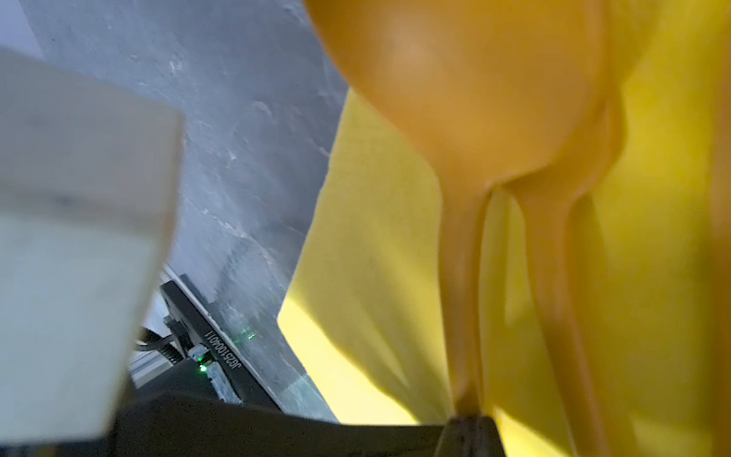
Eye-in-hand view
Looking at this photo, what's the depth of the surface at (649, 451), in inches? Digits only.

2.6

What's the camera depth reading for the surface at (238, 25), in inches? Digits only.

5.1

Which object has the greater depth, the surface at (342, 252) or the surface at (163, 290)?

surface at (163, 290)

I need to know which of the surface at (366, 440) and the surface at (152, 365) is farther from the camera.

surface at (152, 365)

